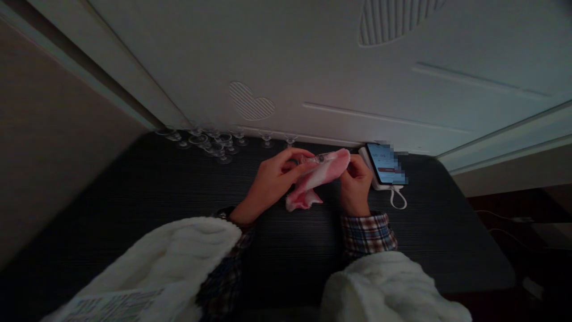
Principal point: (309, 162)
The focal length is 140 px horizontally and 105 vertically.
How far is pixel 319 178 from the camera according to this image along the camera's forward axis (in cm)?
22.1

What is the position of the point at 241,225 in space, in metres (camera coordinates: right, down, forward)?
(-0.087, 0.106, 0.180)

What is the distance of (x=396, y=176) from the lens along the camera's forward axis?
12.51 inches

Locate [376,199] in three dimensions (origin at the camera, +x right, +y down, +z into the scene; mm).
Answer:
(154, 115, 327)

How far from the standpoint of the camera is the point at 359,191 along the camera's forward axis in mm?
220

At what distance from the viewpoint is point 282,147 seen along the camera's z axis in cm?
35.6

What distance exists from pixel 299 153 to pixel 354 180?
0.101 m

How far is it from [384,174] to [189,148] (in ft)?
1.438

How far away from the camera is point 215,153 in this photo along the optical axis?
0.275 meters

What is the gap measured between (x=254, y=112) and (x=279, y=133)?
0.227ft

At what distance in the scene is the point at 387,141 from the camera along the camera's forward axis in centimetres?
36.3

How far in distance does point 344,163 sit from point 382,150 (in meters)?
0.204

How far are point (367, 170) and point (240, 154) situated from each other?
0.894 ft

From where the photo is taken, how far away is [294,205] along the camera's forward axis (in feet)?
0.777

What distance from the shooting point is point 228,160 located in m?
0.307

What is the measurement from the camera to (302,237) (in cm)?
28.2

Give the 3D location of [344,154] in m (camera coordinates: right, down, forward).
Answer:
(0.054, -0.016, 0.216)
